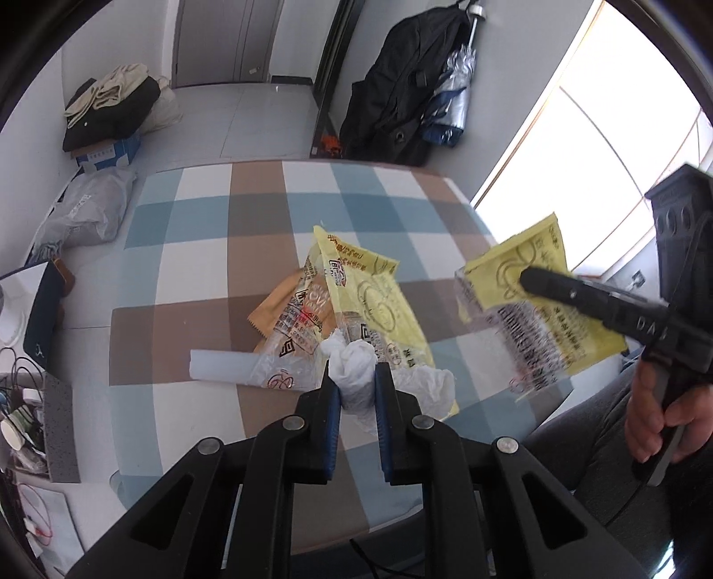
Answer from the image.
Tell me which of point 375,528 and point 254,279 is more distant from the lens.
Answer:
Point 254,279.
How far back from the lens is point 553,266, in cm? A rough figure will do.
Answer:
Approximately 15 cm.
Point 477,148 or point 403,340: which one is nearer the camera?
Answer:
Point 403,340.
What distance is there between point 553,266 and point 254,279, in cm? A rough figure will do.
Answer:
Approximately 23 cm.
